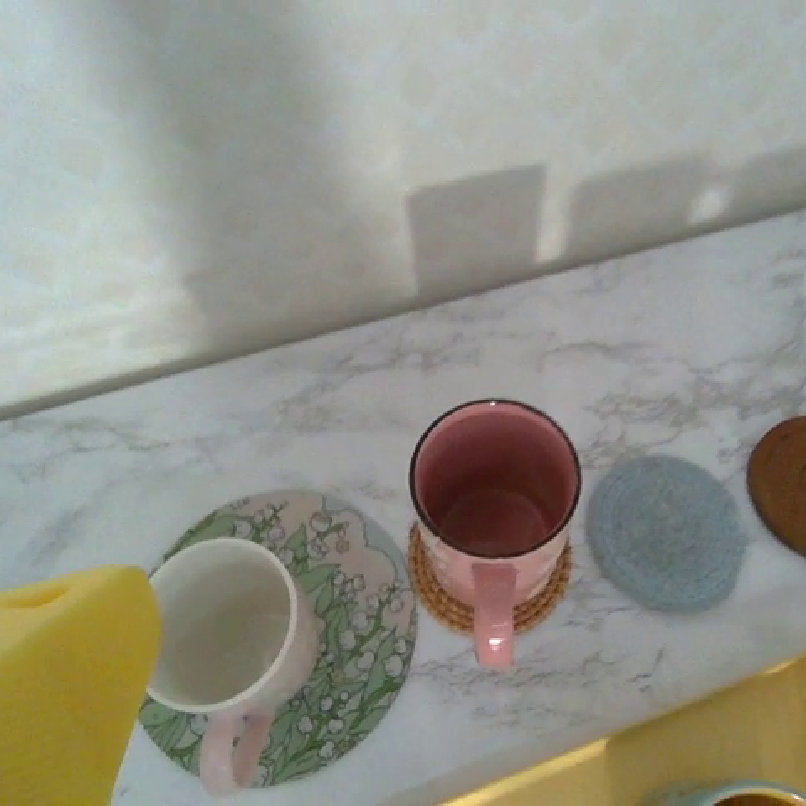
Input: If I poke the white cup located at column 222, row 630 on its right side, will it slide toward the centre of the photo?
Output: no
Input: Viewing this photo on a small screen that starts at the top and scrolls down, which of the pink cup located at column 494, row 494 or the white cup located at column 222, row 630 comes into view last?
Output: the white cup
